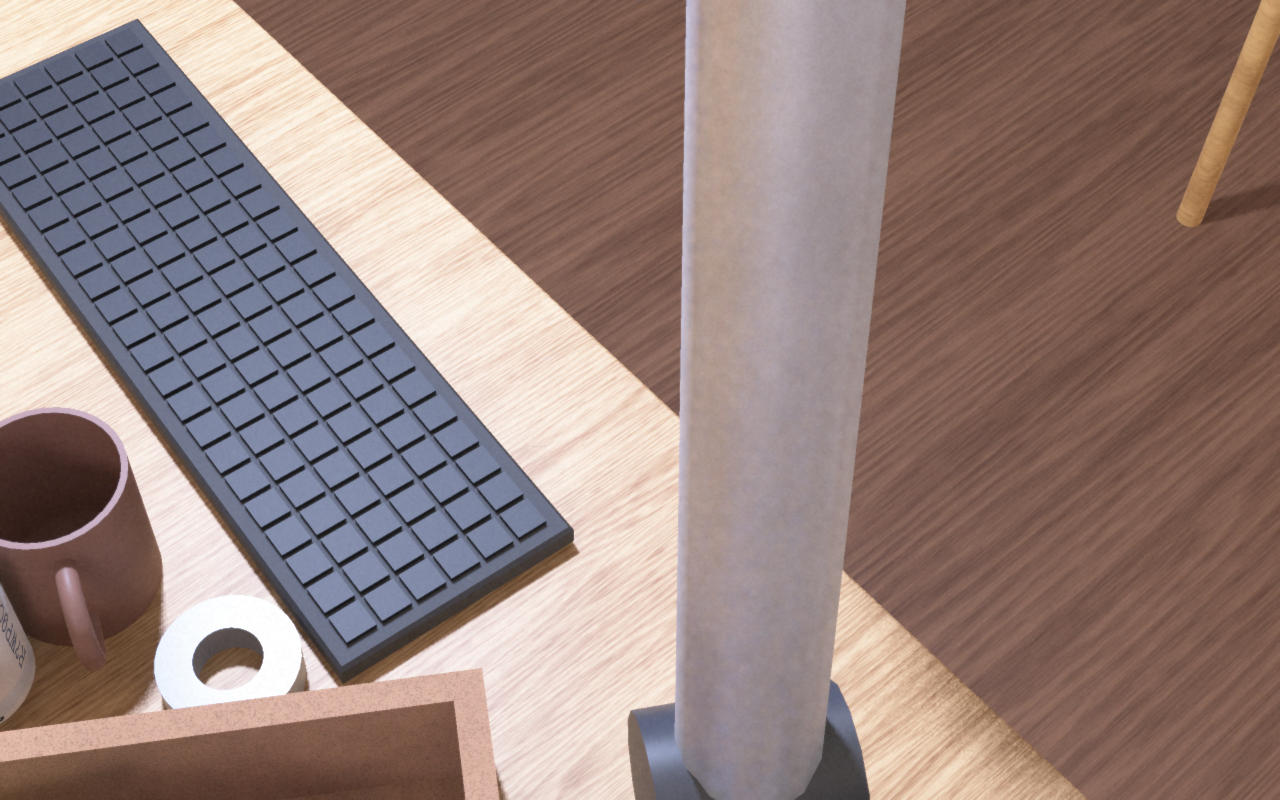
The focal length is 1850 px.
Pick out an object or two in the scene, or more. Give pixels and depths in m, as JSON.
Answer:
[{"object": "keyboard", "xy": [261, 354], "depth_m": 0.935}]

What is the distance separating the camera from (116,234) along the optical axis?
97.9 cm

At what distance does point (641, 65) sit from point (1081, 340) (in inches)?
24.01

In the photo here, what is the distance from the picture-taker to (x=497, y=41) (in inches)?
86.17

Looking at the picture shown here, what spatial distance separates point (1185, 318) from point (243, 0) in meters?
1.151

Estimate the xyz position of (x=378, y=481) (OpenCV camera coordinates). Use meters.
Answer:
(-0.126, 0.039, 0.892)

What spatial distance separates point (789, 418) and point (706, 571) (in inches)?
3.13

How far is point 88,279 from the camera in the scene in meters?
0.960

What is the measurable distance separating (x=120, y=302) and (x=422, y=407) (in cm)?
17.1

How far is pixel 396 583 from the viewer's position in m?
0.860

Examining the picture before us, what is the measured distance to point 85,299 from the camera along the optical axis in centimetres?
95.6

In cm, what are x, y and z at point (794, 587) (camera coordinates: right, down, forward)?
(4.9, 5.9, 58.5)

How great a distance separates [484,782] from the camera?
74.1cm

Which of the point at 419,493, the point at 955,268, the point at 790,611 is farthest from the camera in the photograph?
the point at 955,268

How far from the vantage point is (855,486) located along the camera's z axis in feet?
6.017

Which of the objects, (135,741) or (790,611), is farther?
(135,741)

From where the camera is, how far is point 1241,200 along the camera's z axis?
6.812 ft

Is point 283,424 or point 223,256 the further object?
point 223,256
